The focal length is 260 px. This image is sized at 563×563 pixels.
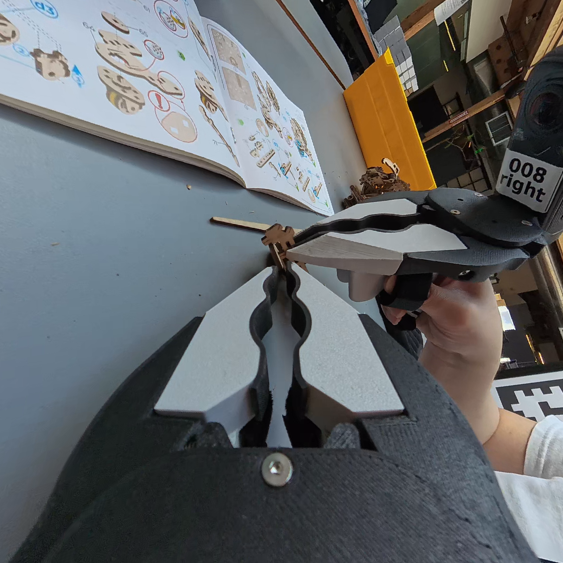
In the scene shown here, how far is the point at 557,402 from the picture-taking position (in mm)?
635

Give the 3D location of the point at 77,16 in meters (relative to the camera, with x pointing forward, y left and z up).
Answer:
(0.115, 0.087, 0.113)

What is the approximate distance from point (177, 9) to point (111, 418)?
227 mm

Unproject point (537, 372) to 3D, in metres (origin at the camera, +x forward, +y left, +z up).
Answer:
(0.707, -0.716, -0.255)

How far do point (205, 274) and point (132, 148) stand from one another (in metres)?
0.068

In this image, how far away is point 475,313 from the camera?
7.14 inches

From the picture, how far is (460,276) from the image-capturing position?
0.482 feet

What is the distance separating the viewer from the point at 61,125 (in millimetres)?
104

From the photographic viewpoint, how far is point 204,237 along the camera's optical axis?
14.3cm

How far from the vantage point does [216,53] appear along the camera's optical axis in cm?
20.4

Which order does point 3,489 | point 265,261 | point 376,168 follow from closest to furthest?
point 3,489, point 265,261, point 376,168

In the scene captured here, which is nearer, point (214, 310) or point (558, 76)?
point (214, 310)

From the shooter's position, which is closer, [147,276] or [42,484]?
[42,484]

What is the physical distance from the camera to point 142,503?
4.5 cm

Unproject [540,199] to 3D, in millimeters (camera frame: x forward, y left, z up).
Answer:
(161, -161, 51)

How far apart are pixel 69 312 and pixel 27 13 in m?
0.114

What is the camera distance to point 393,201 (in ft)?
0.611

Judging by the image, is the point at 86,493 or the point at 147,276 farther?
the point at 147,276

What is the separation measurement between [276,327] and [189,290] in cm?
6.5

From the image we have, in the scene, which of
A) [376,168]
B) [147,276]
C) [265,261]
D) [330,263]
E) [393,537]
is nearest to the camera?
[393,537]

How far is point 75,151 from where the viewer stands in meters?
0.105

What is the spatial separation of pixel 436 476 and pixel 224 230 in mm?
144
